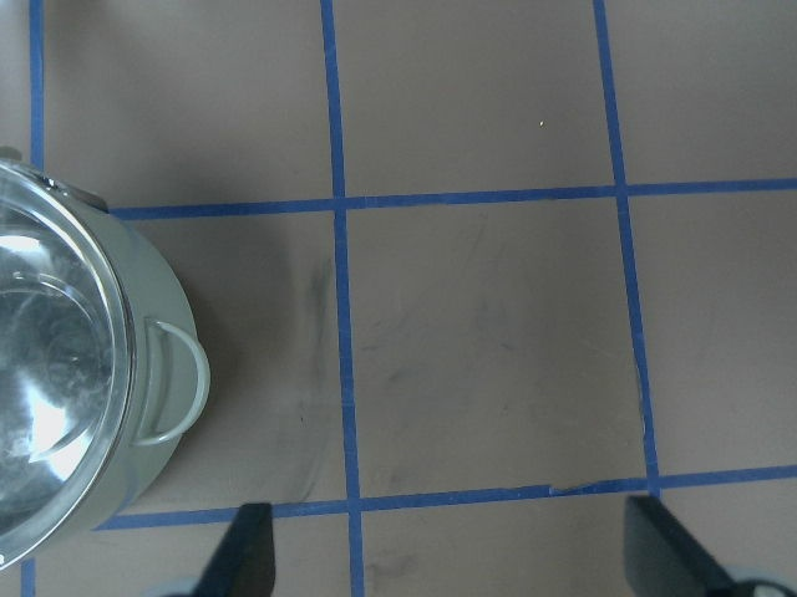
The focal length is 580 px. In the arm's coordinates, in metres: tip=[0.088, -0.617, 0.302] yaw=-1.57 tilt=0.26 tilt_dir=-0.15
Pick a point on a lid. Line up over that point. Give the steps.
Lid: at (65, 351)
Spot straight below the gripper: (404, 436)
Error right in the image ≈ -0.236 m
Error up in the image ≈ 0.065 m
Image right, in the arm's axes = (cos(yaw), sin(yaw)) = (cos(-1.57), sin(-1.57)) = (0.001, -1.000)
Image up, in the arm's axes = (-sin(yaw), cos(yaw)) = (1.000, 0.001)
Move = error right × image right + error up × image up = -0.236 × (0.001, -1.000) + 0.065 × (1.000, 0.001) = (0.065, 0.236) m
New position = tip + move = (0.088, -0.617) + (0.065, 0.236) = (0.153, -0.381) m
Length of the move = √(0.065² + 0.236²) = 0.245 m
Lined up before the move (within 0.02 m)? 0.245 ≥ 0.02, so no
